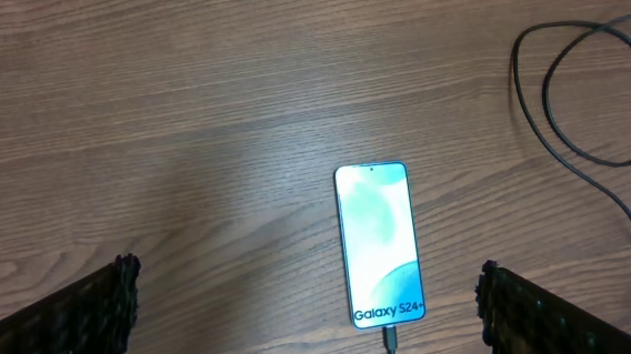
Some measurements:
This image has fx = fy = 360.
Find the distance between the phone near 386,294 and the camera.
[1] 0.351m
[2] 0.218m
1

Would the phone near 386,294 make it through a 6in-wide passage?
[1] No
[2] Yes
2

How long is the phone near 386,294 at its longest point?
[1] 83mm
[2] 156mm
2

